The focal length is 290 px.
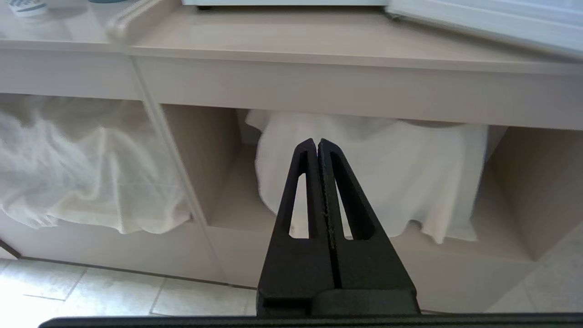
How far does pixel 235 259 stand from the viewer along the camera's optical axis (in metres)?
0.916

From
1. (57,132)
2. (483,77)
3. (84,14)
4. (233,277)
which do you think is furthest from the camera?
(233,277)

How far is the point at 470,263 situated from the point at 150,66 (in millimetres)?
837

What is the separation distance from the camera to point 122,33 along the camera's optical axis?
17.06 inches

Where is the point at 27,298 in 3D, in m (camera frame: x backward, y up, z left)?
(-1.080, -0.491, 0.969)

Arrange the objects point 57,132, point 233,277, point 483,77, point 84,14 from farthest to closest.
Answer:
point 233,277 > point 57,132 > point 84,14 > point 483,77

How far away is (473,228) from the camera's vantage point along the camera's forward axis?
775mm

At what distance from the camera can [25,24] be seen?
0.517 m

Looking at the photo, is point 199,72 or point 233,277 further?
point 233,277

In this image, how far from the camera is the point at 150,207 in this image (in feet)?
2.664

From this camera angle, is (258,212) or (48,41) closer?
(48,41)

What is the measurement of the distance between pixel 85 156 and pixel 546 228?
1.153 metres

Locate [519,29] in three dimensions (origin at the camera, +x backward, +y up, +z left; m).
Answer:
(-0.374, 0.166, -0.281)

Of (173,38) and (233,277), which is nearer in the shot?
(173,38)

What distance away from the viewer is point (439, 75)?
0.417 m

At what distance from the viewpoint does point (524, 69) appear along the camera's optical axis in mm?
392

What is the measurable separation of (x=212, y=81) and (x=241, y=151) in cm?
51.7

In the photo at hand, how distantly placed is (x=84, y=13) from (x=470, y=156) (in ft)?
2.659

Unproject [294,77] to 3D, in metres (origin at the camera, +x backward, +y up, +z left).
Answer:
(-0.450, 0.128, -0.001)

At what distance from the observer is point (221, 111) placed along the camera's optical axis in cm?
81.4

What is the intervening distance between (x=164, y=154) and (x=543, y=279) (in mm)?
1357

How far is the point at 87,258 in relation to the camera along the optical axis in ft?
3.526

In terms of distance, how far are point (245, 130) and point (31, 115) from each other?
60.2cm
